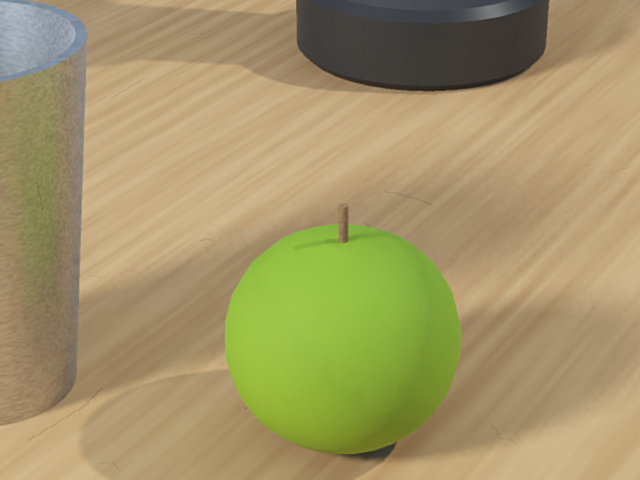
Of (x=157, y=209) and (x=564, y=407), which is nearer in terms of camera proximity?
(x=564, y=407)

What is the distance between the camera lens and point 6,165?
377mm

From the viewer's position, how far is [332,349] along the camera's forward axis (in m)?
0.37

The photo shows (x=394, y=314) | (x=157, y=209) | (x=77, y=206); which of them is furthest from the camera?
(x=157, y=209)

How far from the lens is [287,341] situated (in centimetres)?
37.6

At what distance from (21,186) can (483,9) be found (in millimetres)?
289

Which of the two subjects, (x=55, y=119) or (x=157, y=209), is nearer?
(x=55, y=119)

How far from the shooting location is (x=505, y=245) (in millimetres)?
512

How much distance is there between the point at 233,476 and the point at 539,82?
300 millimetres

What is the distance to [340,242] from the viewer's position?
38.9cm

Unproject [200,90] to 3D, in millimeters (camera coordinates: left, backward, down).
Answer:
(50, -635, -62)

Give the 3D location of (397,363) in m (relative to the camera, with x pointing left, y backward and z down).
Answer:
(-0.019, -0.376, 0.030)

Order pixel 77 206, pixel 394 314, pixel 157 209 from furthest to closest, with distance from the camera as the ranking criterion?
pixel 157 209 → pixel 77 206 → pixel 394 314

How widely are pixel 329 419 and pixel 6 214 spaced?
96mm

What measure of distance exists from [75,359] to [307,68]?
0.843 ft

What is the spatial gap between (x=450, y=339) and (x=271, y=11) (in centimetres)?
36.5

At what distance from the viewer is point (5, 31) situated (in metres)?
0.42

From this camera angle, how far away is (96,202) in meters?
0.54

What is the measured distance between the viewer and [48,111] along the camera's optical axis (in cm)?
37.9

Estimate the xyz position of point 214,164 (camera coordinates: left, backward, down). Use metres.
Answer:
(0.039, -0.570, -0.028)

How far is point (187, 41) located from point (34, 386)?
0.30 meters

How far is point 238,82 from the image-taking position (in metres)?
0.64

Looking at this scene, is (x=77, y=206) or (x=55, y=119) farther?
(x=77, y=206)
